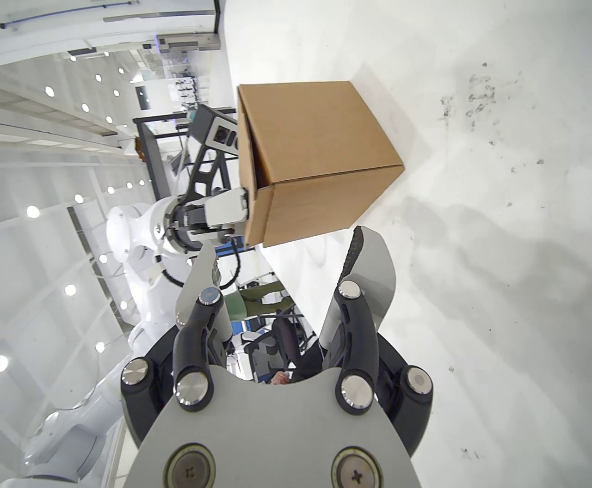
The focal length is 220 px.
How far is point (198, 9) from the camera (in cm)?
264.3
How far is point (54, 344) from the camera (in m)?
3.12
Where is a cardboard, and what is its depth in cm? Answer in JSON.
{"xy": [317, 158], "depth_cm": 11.7}
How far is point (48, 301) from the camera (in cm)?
313.2
